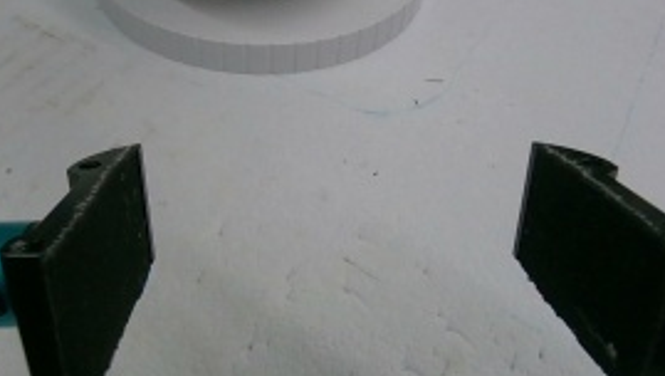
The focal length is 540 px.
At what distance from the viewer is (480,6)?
0.924 feet

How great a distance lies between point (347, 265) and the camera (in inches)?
6.89

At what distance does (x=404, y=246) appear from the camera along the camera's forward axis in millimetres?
182

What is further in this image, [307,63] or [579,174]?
[307,63]

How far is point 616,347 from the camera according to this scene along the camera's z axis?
8.9 centimetres

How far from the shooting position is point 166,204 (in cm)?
18.2

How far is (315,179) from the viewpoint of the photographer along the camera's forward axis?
19.6 centimetres

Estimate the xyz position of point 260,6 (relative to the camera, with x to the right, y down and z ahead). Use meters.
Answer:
(-0.032, -0.080, 0.237)

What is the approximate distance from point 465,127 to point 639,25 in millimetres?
130

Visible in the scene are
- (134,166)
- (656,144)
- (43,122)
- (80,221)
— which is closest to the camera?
(80,221)

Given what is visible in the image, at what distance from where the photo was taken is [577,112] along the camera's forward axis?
0.776 feet

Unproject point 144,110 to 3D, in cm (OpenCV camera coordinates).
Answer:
(-7.5, -3.1, 20.9)

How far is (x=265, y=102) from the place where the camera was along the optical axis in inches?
8.63

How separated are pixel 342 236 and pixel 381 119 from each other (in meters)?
0.060

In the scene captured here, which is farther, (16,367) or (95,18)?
(95,18)

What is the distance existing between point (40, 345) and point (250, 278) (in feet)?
0.320

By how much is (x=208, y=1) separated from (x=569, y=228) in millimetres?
190

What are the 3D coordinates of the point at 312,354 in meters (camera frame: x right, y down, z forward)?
(-0.006, 0.049, 0.154)

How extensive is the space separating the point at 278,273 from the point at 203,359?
0.036 metres

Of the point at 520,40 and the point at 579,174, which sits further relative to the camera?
the point at 520,40

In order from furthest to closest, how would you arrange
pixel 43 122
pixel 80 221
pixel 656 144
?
pixel 656 144, pixel 43 122, pixel 80 221

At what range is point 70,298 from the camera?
0.076 m

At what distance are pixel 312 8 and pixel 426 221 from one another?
11.4 cm
